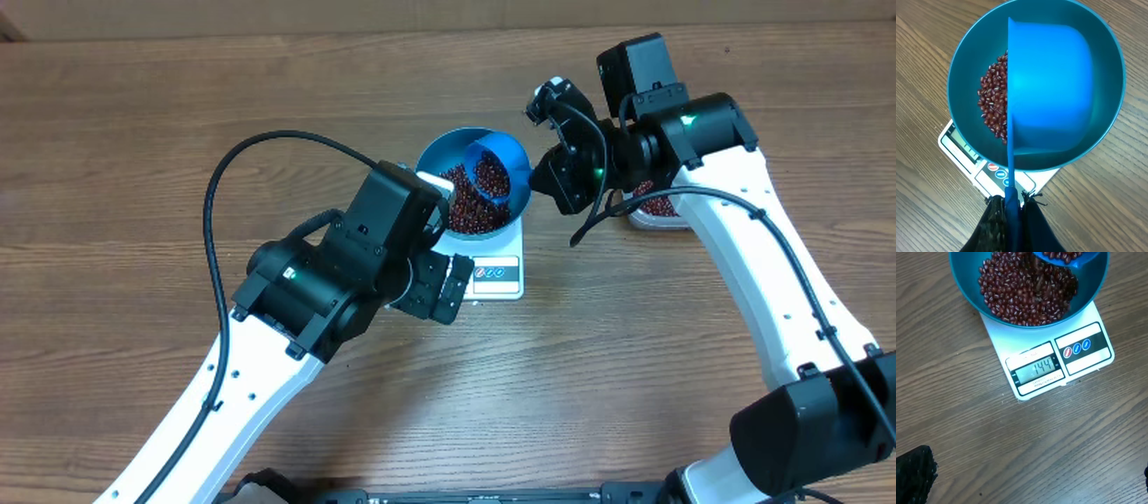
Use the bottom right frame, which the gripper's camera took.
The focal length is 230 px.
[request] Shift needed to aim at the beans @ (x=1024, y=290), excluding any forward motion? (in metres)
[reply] left by 0.026, up by 0.047
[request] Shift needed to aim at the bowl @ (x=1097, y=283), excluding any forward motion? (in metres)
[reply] right by 0.058, up by 0.056
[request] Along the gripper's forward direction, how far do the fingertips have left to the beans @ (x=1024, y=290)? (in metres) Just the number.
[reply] 0.226
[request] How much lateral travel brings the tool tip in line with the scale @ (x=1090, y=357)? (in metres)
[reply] right by 0.064
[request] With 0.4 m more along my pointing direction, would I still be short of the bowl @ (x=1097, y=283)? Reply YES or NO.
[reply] NO
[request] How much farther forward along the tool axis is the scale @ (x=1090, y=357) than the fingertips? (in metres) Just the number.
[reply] 0.231
